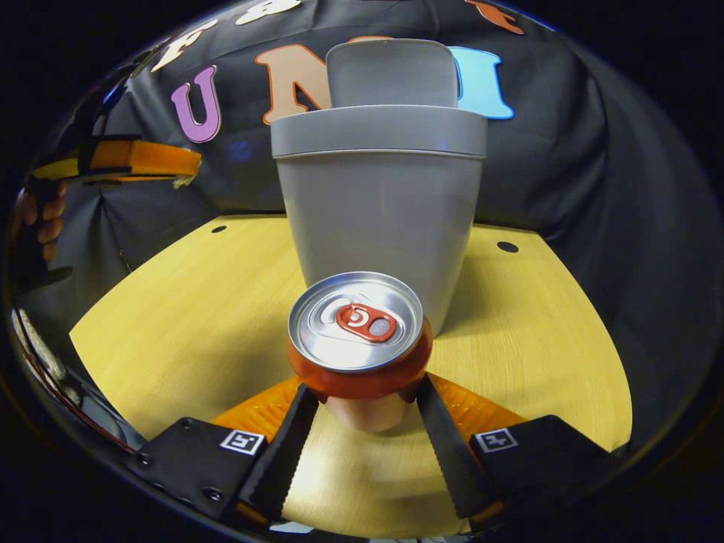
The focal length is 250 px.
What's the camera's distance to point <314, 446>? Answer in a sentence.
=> The distance between the lens and point <314, 446> is 17.0 cm.
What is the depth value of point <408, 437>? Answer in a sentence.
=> Point <408, 437> has a depth from the camera of 17.5 cm.
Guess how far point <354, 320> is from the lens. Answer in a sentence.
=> The camera is separated from point <354, 320> by 9.9 cm.
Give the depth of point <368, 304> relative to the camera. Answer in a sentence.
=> In camera coordinates, point <368, 304> has a depth of 10.5 cm.
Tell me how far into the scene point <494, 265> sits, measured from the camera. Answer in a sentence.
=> Looking through the camera, point <494, 265> is about 41.1 cm away.
